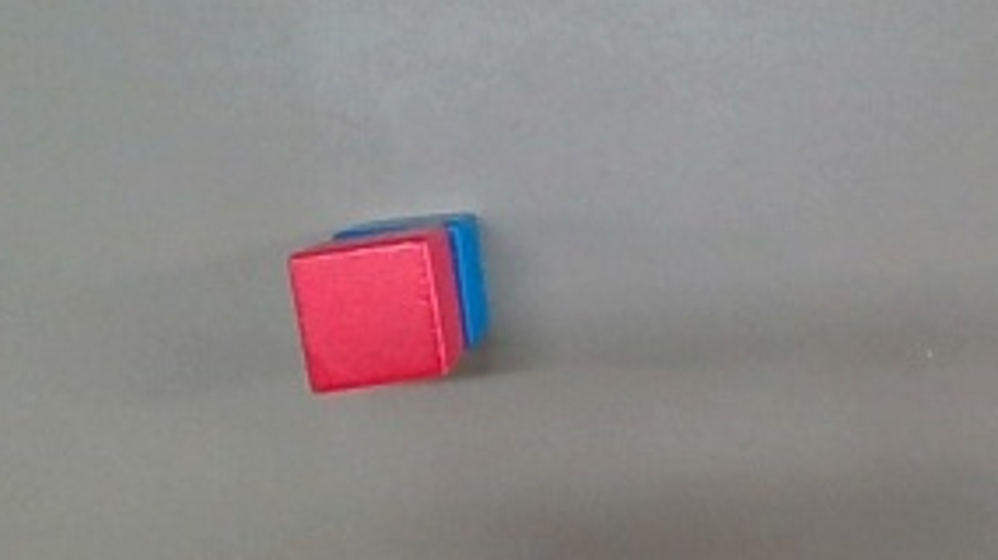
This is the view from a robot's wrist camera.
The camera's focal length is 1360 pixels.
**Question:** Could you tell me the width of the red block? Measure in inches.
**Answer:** 2.1 inches.

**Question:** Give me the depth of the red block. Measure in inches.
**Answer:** 18.2 inches.

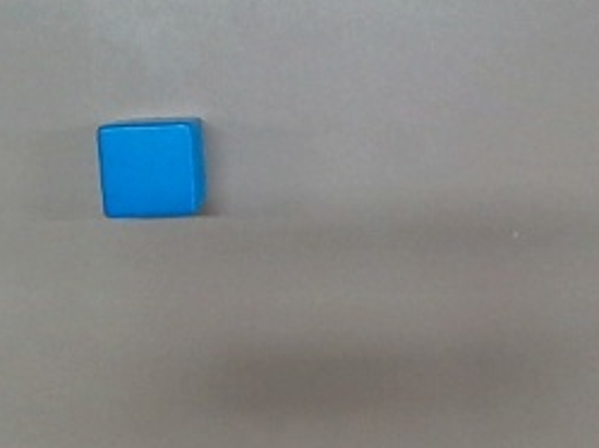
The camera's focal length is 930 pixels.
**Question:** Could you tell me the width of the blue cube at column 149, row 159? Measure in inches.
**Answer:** 2.1 inches.

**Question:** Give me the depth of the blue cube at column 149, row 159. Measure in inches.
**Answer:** 19.3 inches.

